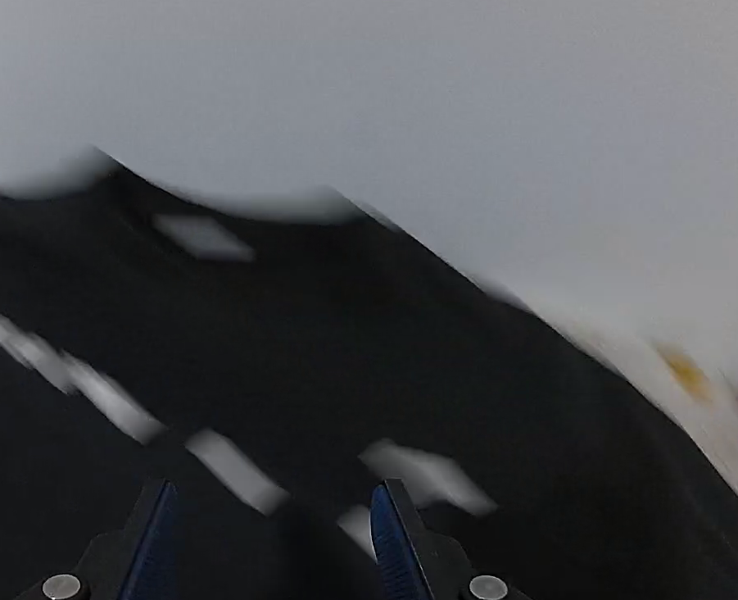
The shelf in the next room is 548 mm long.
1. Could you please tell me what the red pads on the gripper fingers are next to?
The pads are blue, not red.
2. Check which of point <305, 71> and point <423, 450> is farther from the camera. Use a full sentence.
Between point <305, 71> and point <423, 450>, the one lying at greater depth is point <305, 71>.
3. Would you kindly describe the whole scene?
A black garment with several whitish patches lies across a plain, pale grey surface, and the image is blurred. Two dark gripper fingers with blue inner pads reach in from the bottom. A small yellow patch shows on something whitish at the right.
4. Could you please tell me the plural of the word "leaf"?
Leaves
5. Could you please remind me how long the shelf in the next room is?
The shelf in the next room is 548 mm long.
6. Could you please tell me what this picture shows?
It is a blurry view of a dark piece of clothing with white markings on a pale surface, with two gripper fingers at the bottom edge.
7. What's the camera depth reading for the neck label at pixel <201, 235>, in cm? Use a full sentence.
The neck label at pixel <201, 235> appears at a camera distance of 26.0 cm.
